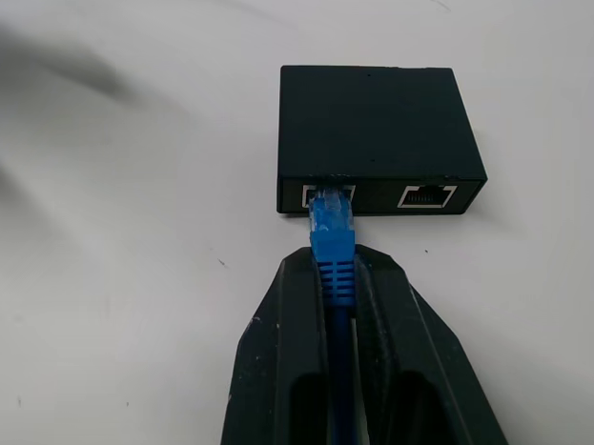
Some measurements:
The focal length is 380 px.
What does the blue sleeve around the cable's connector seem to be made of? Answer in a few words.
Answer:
Plastic or rubber
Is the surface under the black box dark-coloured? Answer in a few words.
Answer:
No, it is whitish.
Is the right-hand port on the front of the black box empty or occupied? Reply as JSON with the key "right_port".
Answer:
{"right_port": "empty"}
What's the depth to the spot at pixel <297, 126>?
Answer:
0.106 m
